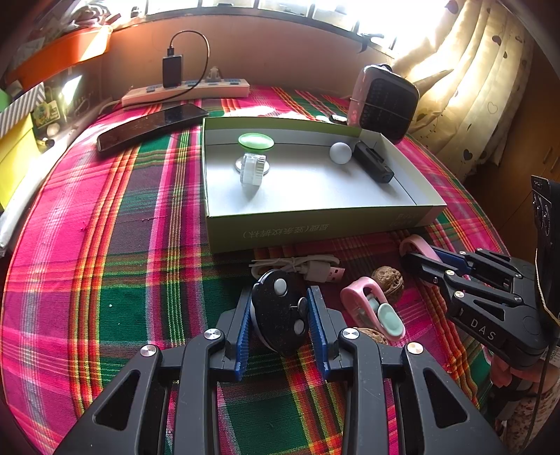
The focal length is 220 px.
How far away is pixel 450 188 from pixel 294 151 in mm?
319

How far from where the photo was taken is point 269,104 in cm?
34.5

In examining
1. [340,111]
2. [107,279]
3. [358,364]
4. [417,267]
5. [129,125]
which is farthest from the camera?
[340,111]

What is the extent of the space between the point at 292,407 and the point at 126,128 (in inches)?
13.40

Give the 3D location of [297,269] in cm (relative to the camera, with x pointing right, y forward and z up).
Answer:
(1.1, 13.4, -2.0)

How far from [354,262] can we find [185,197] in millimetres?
146

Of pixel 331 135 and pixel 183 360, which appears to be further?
pixel 331 135

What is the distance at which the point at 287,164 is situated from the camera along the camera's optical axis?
0.710 feet

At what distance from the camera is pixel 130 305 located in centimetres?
10.6

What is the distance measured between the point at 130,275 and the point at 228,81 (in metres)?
0.409

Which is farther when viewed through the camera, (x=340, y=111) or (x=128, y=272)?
(x=340, y=111)

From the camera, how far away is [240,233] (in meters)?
0.128

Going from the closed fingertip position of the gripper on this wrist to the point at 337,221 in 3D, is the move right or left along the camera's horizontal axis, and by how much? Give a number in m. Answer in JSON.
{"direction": "right", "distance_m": 0.040}

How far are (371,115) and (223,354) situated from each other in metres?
0.365

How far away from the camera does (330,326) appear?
83 millimetres

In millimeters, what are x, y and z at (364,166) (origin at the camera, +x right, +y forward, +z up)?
(104, 243, 88)

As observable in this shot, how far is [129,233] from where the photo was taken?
0.135 m

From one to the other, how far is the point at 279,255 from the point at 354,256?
61 mm

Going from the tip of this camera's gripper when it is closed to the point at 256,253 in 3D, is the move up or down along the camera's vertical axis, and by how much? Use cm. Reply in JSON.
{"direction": "up", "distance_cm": 2.4}

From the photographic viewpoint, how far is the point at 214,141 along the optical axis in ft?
0.696

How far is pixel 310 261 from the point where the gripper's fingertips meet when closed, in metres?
0.028

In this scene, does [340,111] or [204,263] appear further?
[340,111]

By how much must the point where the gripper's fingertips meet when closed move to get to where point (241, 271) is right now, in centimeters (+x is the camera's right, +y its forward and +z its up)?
(-2.5, 0.7, 1.3)

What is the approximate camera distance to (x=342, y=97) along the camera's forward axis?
0.512 meters

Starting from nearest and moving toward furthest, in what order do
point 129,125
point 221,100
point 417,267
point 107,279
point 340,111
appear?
point 107,279, point 417,267, point 129,125, point 221,100, point 340,111

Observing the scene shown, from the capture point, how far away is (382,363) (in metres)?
0.063

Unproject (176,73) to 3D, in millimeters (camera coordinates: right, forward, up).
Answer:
(-192, 280, 307)
